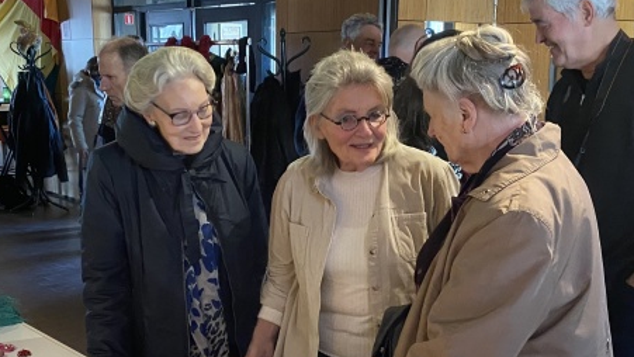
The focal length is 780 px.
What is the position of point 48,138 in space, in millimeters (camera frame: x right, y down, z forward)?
(-2730, -410, 7740)

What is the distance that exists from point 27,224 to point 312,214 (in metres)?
6.33

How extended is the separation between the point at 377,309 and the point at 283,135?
3.45 m

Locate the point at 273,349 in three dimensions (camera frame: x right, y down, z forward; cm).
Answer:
(-11, 42, 190)

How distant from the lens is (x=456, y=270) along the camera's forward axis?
1.22 meters

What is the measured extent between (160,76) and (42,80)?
21.0 ft

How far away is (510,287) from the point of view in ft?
3.85

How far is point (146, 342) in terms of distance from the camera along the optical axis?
185 cm

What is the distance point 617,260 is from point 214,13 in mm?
5377

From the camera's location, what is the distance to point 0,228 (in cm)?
719

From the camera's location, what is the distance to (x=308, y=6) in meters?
5.90

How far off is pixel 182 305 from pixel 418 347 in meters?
0.77

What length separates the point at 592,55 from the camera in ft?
7.96

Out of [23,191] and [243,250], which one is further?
[23,191]

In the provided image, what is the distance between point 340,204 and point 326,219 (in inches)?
2.2

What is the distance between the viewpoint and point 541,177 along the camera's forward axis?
1.23m

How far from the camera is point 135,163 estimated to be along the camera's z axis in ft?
6.09

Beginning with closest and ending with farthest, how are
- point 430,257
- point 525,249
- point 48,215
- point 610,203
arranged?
1. point 525,249
2. point 430,257
3. point 610,203
4. point 48,215

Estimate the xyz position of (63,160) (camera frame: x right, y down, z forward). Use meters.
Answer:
(-2.66, -0.19, 8.00)

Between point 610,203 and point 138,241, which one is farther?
point 610,203

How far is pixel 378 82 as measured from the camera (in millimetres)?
1797

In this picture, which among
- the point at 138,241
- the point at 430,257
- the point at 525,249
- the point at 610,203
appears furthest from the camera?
the point at 610,203
